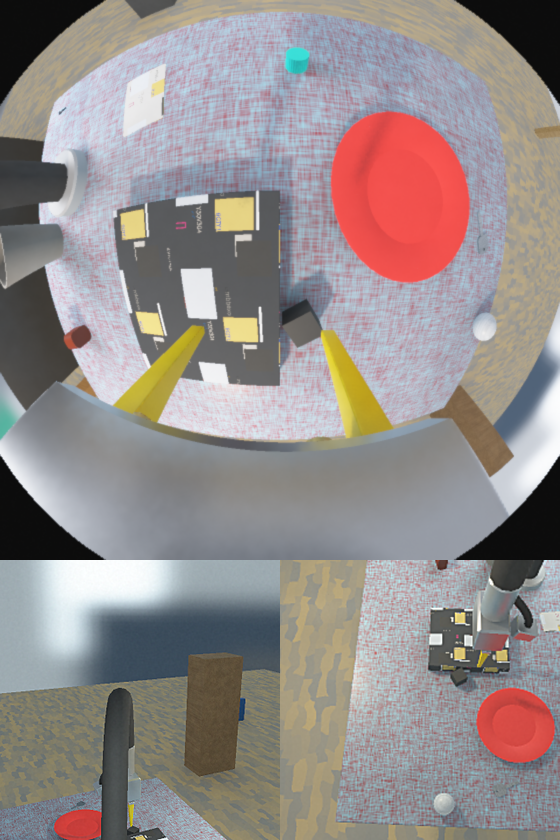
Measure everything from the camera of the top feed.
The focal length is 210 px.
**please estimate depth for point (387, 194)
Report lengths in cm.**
The depth is 15.4 centimetres.

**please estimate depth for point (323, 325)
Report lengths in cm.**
The depth is 19.6 centimetres.

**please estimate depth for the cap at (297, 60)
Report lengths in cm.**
The depth is 10.2 centimetres.

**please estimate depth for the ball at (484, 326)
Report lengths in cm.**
The depth is 17.1 centimetres.

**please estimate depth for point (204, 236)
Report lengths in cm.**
The depth is 14.4 centimetres.

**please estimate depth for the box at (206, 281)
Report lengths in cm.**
The depth is 15.5 centimetres.

